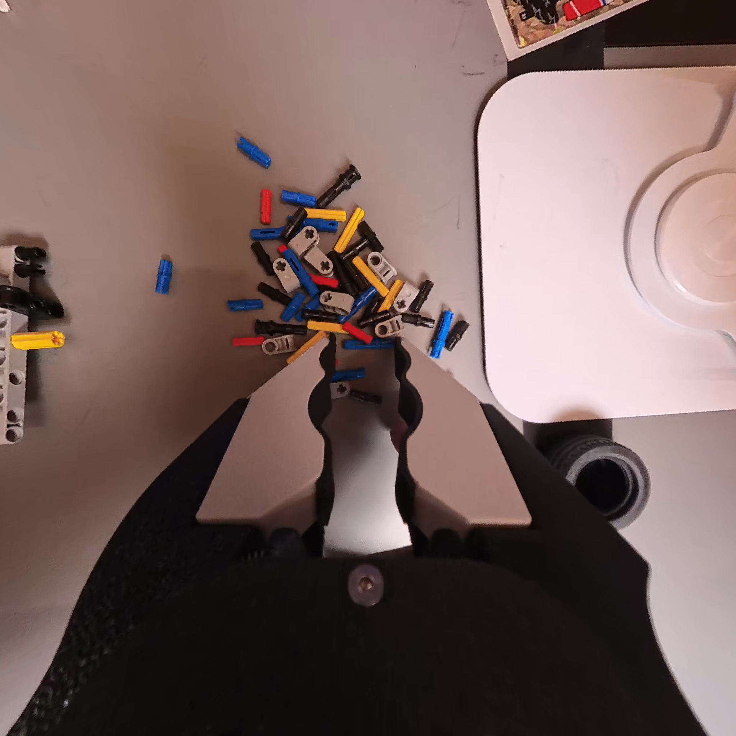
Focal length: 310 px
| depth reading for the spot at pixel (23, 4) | 14 centimetres. |
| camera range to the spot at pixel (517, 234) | 15 centimetres. |
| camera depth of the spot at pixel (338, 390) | 15 centimetres. |
